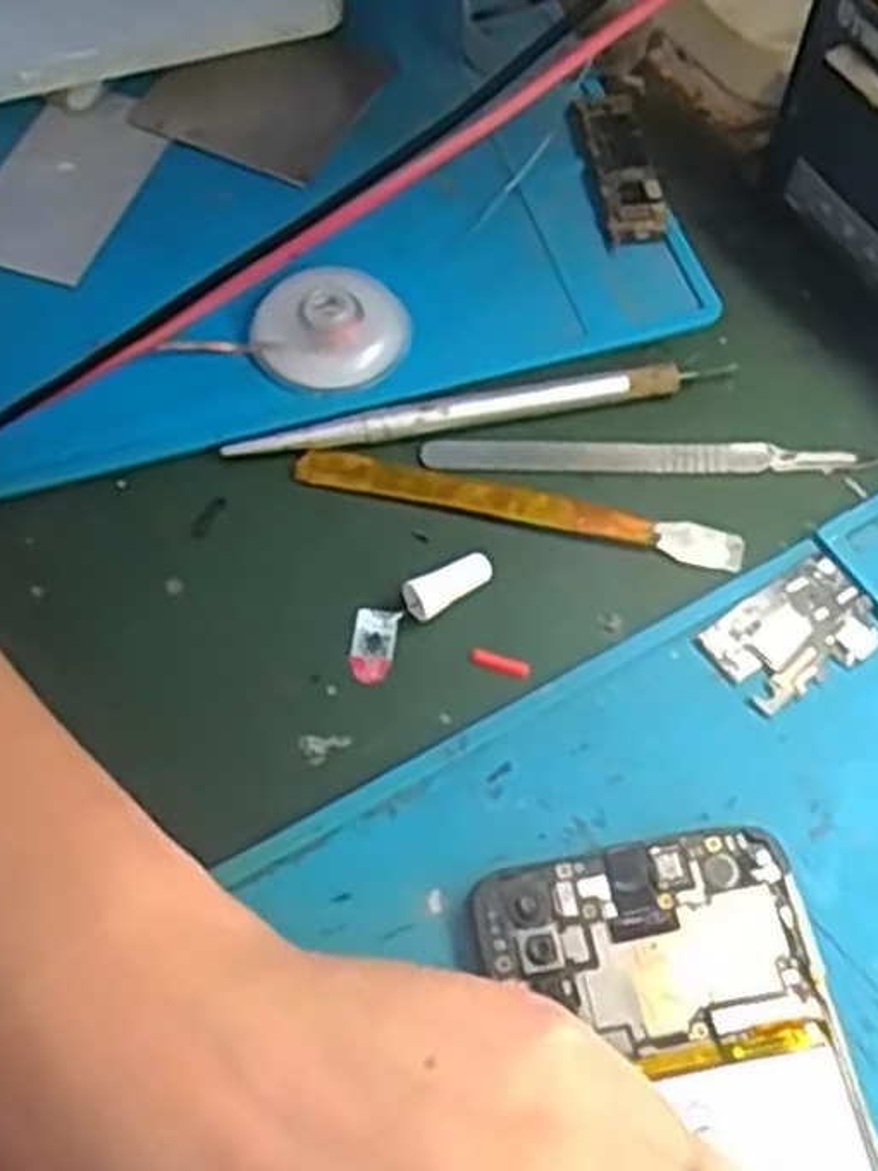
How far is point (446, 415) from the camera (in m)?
0.337
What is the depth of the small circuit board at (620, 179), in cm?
38.5
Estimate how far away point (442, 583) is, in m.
0.306
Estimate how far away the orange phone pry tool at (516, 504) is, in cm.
32.6
